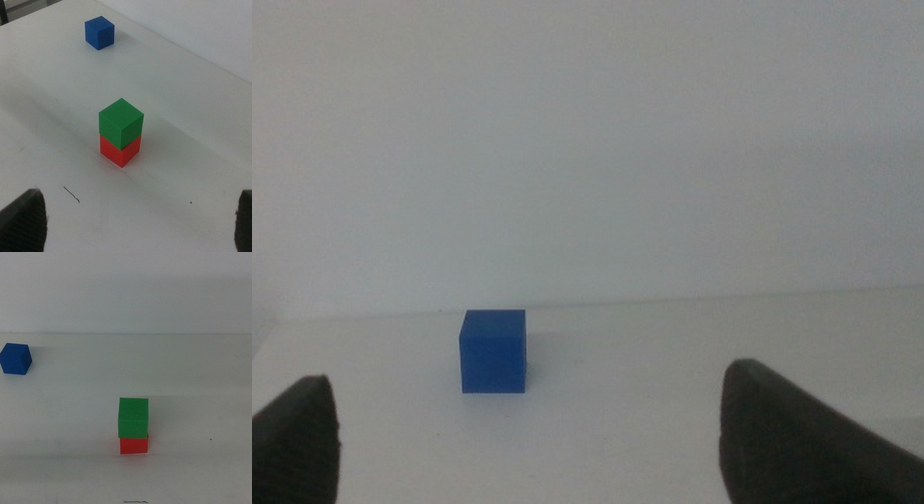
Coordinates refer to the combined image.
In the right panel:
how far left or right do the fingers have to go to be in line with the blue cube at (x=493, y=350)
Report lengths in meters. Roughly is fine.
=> 0.02 m to the left.
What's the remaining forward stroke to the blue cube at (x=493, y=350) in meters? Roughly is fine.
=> 0.34 m.
